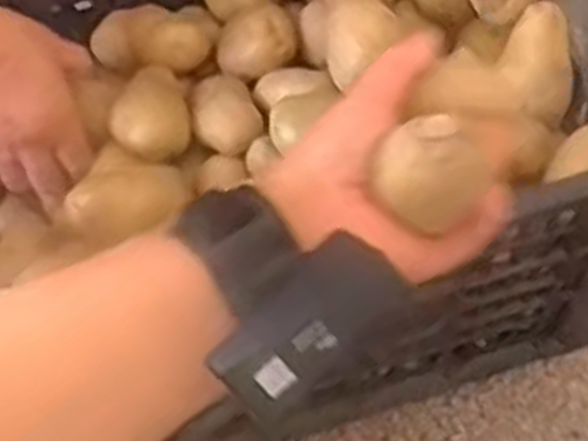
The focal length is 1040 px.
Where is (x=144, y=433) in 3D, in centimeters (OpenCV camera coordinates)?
(-5.2, 7.5, 37.2)

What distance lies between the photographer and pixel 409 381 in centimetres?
78.1

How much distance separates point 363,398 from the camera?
0.778m

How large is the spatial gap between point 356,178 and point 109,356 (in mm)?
125

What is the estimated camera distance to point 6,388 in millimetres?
349

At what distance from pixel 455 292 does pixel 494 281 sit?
0.087 ft

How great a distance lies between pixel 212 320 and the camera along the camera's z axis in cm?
38.0

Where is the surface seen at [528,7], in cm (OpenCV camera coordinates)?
(15.0, -13.6, 65.4)

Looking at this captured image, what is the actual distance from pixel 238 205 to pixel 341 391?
15.48 inches

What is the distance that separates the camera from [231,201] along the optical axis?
1.337ft

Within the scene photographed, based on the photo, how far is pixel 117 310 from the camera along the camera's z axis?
1.209ft

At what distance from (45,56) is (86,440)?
1.229 feet

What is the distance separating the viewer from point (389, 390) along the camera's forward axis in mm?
779

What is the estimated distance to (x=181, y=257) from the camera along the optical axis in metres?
0.381

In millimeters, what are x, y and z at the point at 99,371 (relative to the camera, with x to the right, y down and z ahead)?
(-65, 51, 361)

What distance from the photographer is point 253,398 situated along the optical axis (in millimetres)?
360

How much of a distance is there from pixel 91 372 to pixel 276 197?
10.1cm

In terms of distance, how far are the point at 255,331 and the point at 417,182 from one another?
0.097 metres
